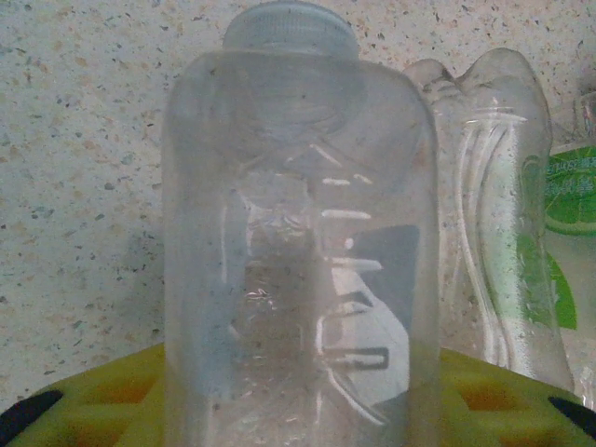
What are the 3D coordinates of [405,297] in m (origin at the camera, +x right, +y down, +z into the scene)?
(0.021, 0.014, 0.069)

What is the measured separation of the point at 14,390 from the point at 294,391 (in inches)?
4.29

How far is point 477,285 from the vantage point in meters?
0.120

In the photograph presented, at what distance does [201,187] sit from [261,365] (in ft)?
0.112

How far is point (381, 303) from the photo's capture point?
6.7 centimetres

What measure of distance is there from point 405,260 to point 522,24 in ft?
0.671

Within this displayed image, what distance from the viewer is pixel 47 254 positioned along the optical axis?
0.122 metres

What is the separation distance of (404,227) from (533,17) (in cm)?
20.9

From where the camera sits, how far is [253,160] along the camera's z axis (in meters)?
0.070

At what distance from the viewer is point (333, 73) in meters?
0.076

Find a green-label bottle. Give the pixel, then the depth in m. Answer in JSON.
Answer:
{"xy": [563, 204], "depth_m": 0.145}

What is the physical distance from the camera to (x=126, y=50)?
0.134 m

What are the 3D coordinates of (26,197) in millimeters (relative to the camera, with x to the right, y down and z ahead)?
(-91, -8, 121)

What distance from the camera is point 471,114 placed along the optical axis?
0.387 ft

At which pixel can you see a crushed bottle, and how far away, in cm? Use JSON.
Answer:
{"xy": [484, 187], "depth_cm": 11.7}

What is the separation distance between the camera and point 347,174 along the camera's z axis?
0.071 meters

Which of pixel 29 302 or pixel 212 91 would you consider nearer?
pixel 212 91

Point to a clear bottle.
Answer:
[299, 233]

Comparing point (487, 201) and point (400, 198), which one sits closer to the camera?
point (400, 198)

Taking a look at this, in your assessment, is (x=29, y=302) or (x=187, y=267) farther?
(x=29, y=302)
